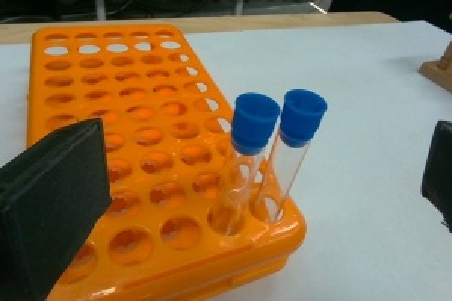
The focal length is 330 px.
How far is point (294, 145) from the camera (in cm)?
13.3
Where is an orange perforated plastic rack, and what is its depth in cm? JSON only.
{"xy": [121, 74], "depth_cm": 24.6}
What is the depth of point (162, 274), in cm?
13.5
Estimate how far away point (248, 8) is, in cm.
225.6
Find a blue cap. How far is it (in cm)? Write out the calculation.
Position in the image: (257, 109)
Endpoints: (248, 155), (259, 94)
Apparent size = √((259 - 248)² + (155 - 94)²) = 62 px
Physical size ≈ 2.3 cm
Distance = focal length × physical size / apparent size = 330 × 2.3 / 62 = 12.2 cm
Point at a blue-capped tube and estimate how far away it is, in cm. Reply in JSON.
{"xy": [304, 105], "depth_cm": 12.7}
